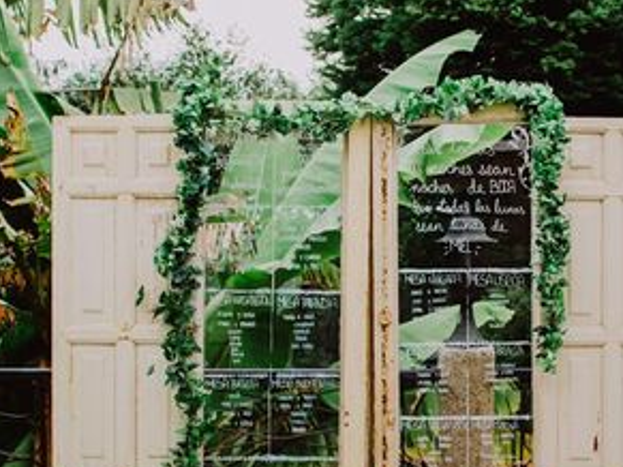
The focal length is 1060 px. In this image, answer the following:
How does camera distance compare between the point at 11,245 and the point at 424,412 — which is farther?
the point at 11,245

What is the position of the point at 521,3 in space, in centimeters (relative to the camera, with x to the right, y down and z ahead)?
(183, -199, 940)

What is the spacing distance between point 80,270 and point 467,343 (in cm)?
166

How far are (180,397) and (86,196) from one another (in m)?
0.93

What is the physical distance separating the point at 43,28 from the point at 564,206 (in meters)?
3.19

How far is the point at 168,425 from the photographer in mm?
4493

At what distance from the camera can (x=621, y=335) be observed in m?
4.42

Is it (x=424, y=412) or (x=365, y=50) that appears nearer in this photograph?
(x=424, y=412)

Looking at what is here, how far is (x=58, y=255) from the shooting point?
4.52 meters

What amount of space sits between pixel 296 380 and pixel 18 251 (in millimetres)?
2183

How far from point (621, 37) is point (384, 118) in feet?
19.9

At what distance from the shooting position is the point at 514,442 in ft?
14.6

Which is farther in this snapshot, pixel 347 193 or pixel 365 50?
pixel 365 50

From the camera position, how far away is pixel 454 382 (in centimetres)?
448

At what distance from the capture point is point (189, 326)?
14.5 feet

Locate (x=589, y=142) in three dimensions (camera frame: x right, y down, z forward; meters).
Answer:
(1.17, -0.38, 4.46)

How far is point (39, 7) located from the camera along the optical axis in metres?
6.06

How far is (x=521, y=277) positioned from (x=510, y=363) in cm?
37

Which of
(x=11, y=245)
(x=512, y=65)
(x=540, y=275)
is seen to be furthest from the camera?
(x=512, y=65)

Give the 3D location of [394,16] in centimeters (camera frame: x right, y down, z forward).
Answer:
(78, -201, 1010)

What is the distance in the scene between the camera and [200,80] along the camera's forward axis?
4.61 meters

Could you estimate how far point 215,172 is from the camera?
454 cm

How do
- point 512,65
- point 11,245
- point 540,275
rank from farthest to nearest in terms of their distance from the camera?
point 512,65
point 11,245
point 540,275
